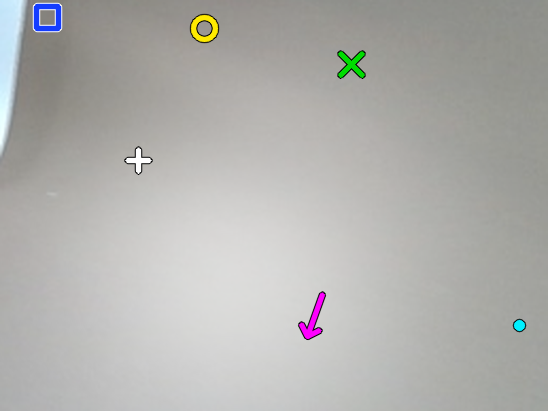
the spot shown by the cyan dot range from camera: 13.2 inches
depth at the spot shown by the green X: 13.4 inches
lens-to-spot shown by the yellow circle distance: 13.0 inches
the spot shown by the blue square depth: 12.4 inches
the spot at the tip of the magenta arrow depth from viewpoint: 12.4 inches
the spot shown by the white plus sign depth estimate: 12.3 inches
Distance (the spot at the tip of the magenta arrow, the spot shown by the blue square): 6.2 inches
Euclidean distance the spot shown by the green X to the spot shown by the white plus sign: 3.7 inches
